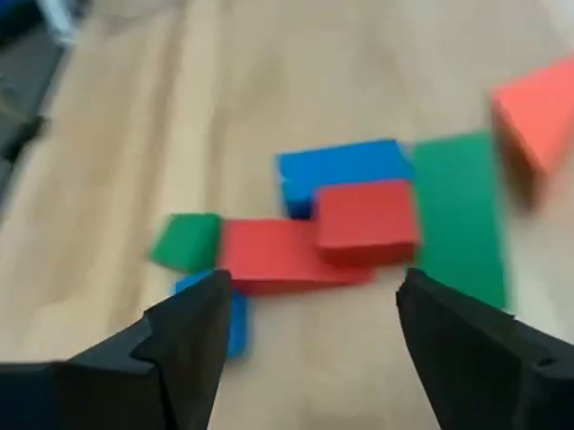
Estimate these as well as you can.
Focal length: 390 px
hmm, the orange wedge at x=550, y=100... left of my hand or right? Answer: right
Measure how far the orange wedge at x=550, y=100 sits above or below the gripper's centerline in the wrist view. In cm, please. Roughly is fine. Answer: up 5 centimeters
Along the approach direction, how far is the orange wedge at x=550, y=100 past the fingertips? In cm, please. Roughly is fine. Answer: about 4 centimeters
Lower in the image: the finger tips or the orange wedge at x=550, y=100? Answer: the finger tips
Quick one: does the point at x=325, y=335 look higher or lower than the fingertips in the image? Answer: lower
